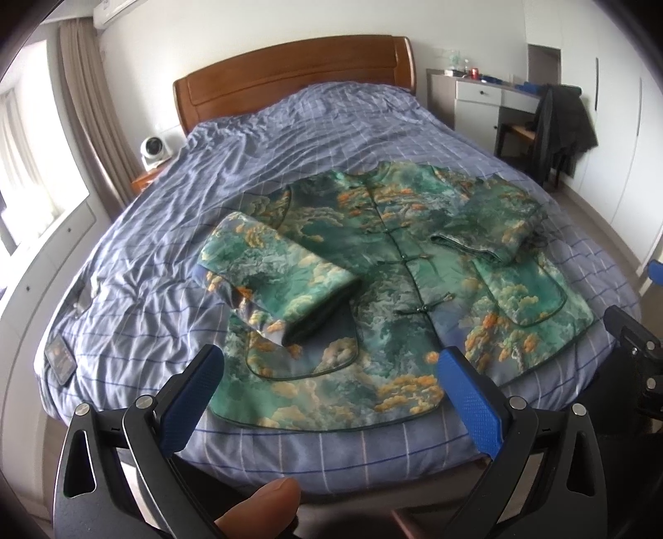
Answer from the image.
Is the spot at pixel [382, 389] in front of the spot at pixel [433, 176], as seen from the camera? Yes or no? yes
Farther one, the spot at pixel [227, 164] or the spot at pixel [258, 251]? the spot at pixel [227, 164]
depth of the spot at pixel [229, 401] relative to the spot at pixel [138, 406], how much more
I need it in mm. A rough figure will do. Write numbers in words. one hundred eighty-one millimetres
